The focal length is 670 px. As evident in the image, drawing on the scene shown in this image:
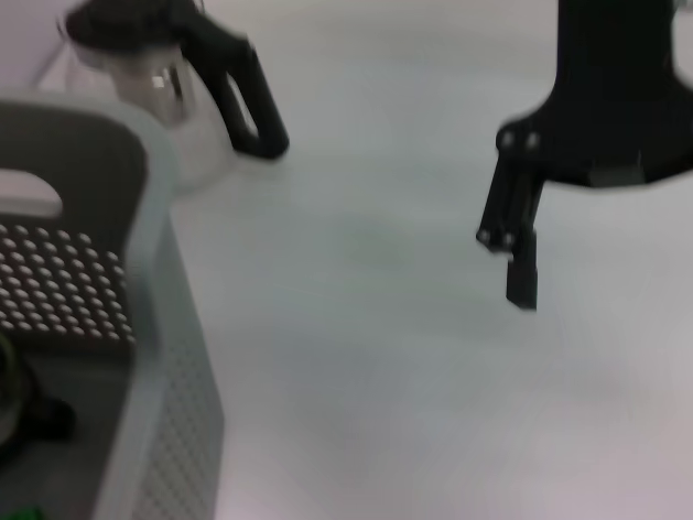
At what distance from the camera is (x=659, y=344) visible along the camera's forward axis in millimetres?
398

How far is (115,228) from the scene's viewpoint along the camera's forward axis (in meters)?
0.29

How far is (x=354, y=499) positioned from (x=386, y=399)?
0.193 ft

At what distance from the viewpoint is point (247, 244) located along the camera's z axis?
45.5 cm

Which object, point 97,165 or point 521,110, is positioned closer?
point 97,165

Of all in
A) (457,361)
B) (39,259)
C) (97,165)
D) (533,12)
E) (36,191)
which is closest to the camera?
(97,165)

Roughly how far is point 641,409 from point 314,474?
18.1 cm

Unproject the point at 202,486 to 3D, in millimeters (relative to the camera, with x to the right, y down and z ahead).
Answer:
(-64, 101, 299)

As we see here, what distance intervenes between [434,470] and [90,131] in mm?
235

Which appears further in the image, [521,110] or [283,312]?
[521,110]

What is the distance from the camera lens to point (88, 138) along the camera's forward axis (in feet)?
0.83

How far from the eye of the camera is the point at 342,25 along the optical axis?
62.2 cm

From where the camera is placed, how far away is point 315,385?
38.5 centimetres

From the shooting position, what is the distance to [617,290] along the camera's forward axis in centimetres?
42.4

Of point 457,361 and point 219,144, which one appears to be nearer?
point 457,361

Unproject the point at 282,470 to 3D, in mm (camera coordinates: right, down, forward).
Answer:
(-34, 111, 354)

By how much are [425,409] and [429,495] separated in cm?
4.7

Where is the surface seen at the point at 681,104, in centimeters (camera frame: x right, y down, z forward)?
(11.4, -5.3, 23.2)

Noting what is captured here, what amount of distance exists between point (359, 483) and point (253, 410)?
0.236 feet

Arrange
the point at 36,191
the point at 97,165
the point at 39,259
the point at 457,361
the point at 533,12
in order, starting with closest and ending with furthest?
1. the point at 97,165
2. the point at 39,259
3. the point at 457,361
4. the point at 36,191
5. the point at 533,12

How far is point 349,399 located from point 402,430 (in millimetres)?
34

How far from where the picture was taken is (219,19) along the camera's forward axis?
63.2 cm

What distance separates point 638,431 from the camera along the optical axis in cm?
36.4
